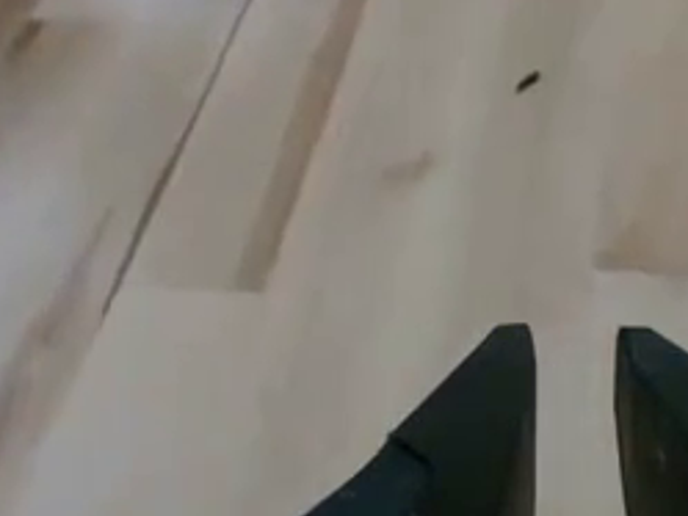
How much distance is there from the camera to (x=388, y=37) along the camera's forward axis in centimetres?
29.4

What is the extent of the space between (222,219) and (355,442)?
84mm

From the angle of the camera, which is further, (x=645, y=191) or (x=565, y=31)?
(x=565, y=31)

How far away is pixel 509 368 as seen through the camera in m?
0.090

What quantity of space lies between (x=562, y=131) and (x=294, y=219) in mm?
81

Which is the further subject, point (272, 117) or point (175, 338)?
point (272, 117)

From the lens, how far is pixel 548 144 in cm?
25.1

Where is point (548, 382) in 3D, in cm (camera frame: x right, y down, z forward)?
(4.9, 2.9, 20.9)

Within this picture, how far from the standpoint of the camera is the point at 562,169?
24.4cm

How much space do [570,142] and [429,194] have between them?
43 mm

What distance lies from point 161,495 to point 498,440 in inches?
6.36

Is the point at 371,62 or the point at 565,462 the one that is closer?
the point at 565,462

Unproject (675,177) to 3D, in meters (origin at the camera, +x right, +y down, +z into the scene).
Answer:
(0.090, -0.022, 0.232)

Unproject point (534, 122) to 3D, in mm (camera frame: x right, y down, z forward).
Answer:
(56, -40, 257)

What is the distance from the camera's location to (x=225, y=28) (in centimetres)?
31.8

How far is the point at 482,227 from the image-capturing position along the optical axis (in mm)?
240

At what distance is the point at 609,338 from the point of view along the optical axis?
21.1 cm

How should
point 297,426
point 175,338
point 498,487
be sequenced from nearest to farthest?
point 498,487
point 297,426
point 175,338

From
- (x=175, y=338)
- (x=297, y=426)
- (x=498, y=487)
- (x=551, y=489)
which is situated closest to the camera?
(x=498, y=487)

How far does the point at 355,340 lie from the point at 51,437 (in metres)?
0.079

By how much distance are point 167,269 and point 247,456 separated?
2.56 inches

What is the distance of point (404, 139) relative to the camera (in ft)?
0.875

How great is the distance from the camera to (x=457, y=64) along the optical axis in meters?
0.279
